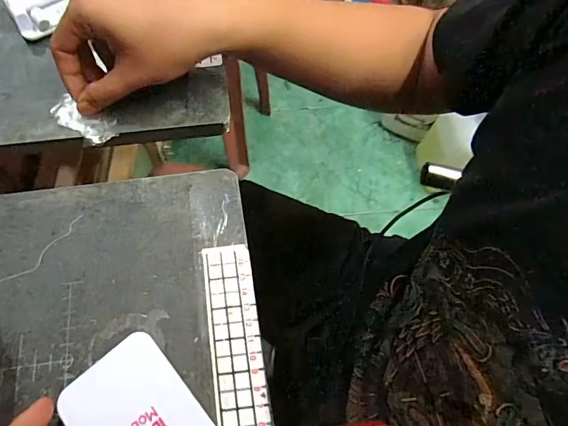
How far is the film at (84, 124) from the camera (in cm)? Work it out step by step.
Edges: (54, 105), (112, 137)
Real span ~ 5.5 cm
Span in pixels = sqrt((112 - 54)**2 + (137 - 105)**2) = 66 px
Focal length ~ 400 px
Distance = focal length * real span / span in pixels = 400 * 5.5 / 66 = 33.3 cm
